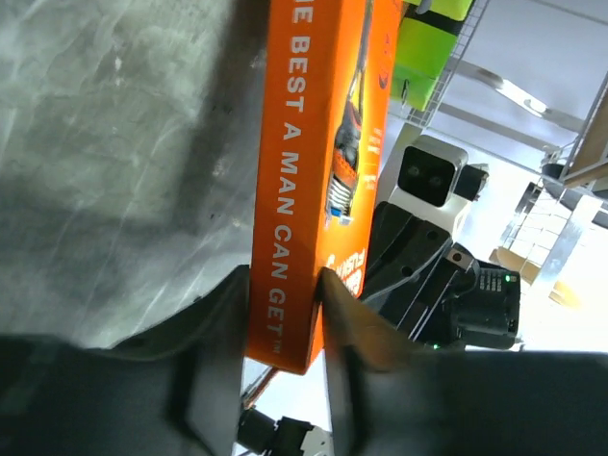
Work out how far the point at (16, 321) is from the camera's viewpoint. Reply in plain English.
The depth is 3.9 in.
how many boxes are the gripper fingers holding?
The gripper is holding one box.
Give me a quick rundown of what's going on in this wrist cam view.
Two dark gripper fingers are holding a long orange retail box with a razor pictured on it, over a mottled grey surface. Behind it on the right there's black and white robot hardware, with a bright green item and wire racks or baskets nearby.
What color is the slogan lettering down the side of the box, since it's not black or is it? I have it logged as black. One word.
White
